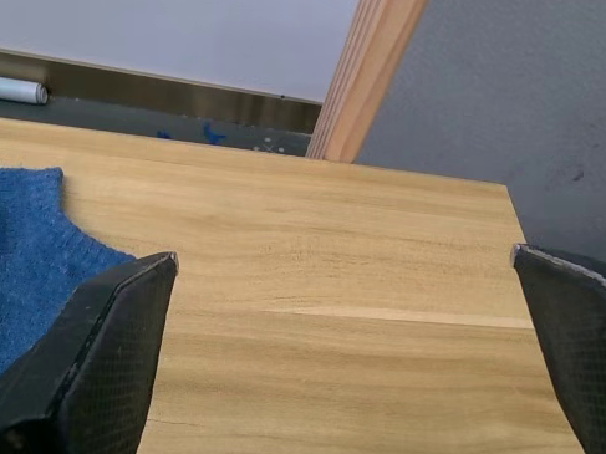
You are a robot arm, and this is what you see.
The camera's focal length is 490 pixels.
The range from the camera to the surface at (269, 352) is 19.2 cm.
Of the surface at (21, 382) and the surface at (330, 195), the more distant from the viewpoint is the surface at (330, 195).
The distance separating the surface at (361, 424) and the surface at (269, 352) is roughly 4.4 cm.
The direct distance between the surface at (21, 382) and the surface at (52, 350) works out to 0.5 cm.
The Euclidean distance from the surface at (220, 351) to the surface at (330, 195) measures 10.2 cm.
